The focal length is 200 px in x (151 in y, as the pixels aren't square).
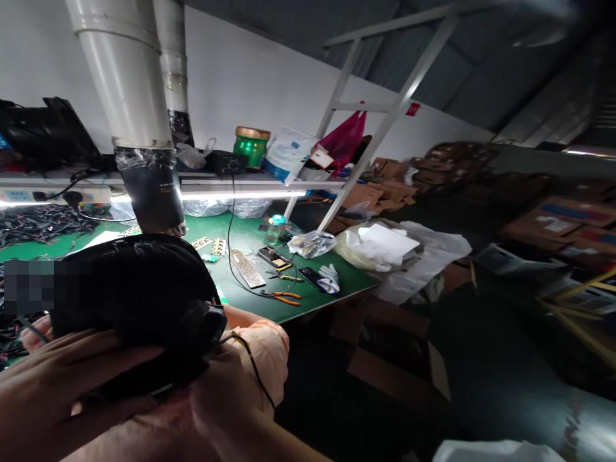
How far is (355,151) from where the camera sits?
3.247 ft

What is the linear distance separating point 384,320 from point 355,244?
113.6 cm

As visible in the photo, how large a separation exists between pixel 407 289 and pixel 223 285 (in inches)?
51.66

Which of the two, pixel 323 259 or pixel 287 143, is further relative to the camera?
pixel 323 259

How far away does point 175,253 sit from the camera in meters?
0.218

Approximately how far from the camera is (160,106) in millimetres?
328

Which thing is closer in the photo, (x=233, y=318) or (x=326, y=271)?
(x=233, y=318)

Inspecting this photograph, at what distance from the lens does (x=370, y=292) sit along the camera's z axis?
185.9 centimetres

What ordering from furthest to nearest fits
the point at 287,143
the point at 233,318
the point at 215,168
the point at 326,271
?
the point at 326,271
the point at 287,143
the point at 215,168
the point at 233,318

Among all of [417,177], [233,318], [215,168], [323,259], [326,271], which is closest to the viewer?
[233,318]

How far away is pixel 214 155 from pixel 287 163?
0.259 metres

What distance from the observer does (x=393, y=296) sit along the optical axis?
64.03 inches

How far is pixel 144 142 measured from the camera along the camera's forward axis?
0.330 metres

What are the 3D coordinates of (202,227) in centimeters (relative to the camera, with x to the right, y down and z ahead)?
(-62.5, -3.3, 109.7)

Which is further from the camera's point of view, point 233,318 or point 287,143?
point 287,143

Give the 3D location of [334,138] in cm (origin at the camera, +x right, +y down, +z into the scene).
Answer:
(10.7, -55.0, 97.4)

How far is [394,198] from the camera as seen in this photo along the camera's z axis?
4.322 meters

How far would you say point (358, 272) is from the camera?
1158 mm

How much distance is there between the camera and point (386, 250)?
3.431ft

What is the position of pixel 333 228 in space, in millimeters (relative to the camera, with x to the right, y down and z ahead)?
(281, -34, 2603)

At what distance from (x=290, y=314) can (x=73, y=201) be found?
30.36 inches

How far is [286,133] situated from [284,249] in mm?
714

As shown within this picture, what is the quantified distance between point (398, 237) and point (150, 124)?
3.333ft
